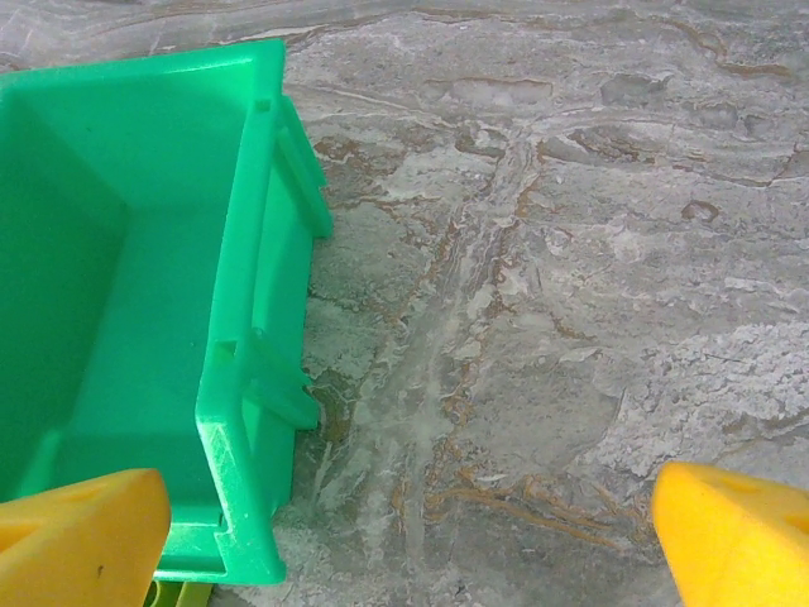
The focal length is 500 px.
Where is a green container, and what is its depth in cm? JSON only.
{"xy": [164, 211], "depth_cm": 25.1}
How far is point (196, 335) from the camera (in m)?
0.218
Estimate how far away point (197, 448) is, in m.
0.196
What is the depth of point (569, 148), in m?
0.237
